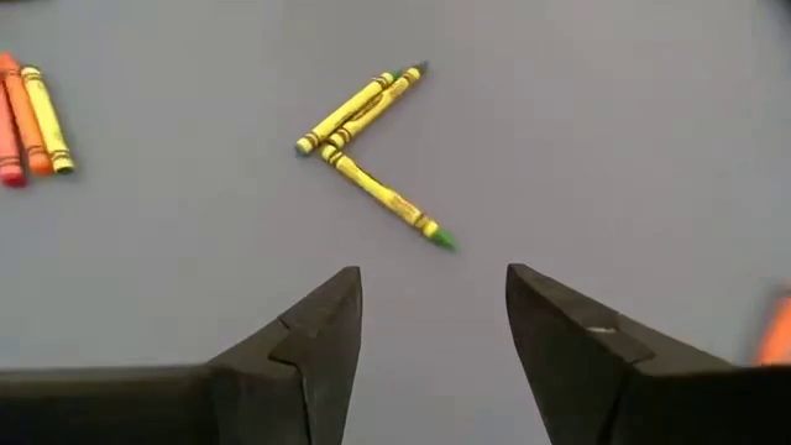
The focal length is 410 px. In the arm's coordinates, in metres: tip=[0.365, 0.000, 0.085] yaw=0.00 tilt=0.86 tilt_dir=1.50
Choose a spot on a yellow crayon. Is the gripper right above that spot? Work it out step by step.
Yellow crayon: pixel (31, 74)
Where the gripper would land: (404, 353)
Error right in the image: about -0.212 m
Error up in the image: about 0.145 m
Image right, in the arm's axes = (cos(yaw), sin(yaw)) = (cos(0.00), sin(0.00)) = (1.000, 0.000)
Image up, in the arm's axes = (-sin(yaw), cos(yaw)) = (0.000, 1.000)
Move = error right * image right + error up * image up = -0.212 * (1.000, 0.000) + 0.145 * (0.000, 1.000) = (-0.212, 0.145) m
Target = tip + move = (0.365, 0.000) + (-0.212, 0.145) = (0.153, 0.145) m
Distance to move = sqrt((-0.212)^2 + 0.145^2) = 0.257 m
Lined up (within 0.02 m)? 0.257 >= 0.02, so no
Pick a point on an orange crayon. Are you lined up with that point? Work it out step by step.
Orange crayon: pixel (40, 165)
Where the gripper would land: (404, 353)
Error right in the image: about -0.187 m
Error up in the image: about 0.086 m
Image right, in the arm's axes = (cos(yaw), sin(yaw)) = (cos(0.00), sin(0.00)) = (1.000, 0.000)
Image up, in the arm's axes = (-sin(yaw), cos(yaw)) = (0.000, 1.000)
Move = error right * image right + error up * image up = -0.187 * (1.000, 0.000) + 0.086 * (0.000, 1.000) = (-0.187, 0.086) m
Target = tip + move = (0.365, 0.000) + (-0.187, 0.086) = (0.178, 0.086) m
Distance to move = sqrt((-0.187)^2 + 0.086^2) = 0.206 m
Lined up (within 0.02 m)? 0.206 >= 0.02, so no
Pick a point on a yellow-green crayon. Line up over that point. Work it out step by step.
Yellow-green crayon: pixel (309, 142)
Where the gripper would land: (404, 353)
Error right in the image: about -0.053 m
Error up in the image: about 0.110 m
Image right, in the arm's axes = (cos(yaw), sin(yaw)) = (cos(0.00), sin(0.00)) = (1.000, 0.000)
Image up, in the arm's axes = (-sin(yaw), cos(yaw)) = (0.000, 1.000)
Move = error right * image right + error up * image up = -0.053 * (1.000, 0.000) + 0.110 * (0.000, 1.000) = (-0.053, 0.110) m
Target = tip + move = (0.365, 0.000) + (-0.053, 0.110) = (0.312, 0.110) m
Distance to move = sqrt((-0.053)^2 + 0.110^2) = 0.122 m
Lined up before the move (within 0.02 m)? 0.122 >= 0.02, so no
